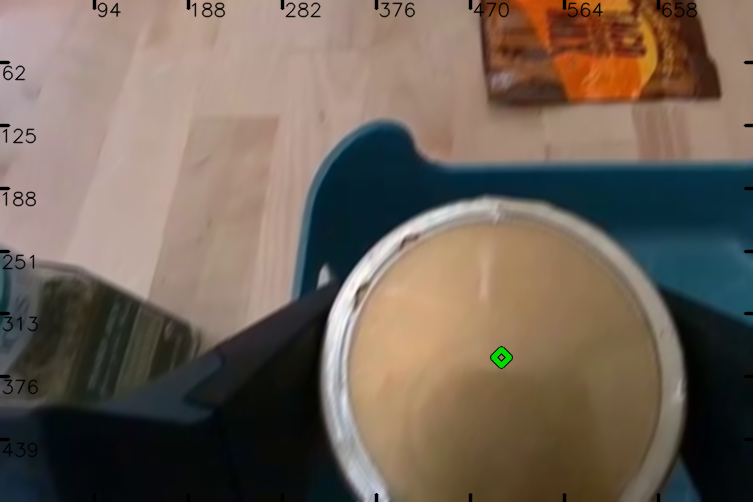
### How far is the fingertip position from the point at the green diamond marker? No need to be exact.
1in

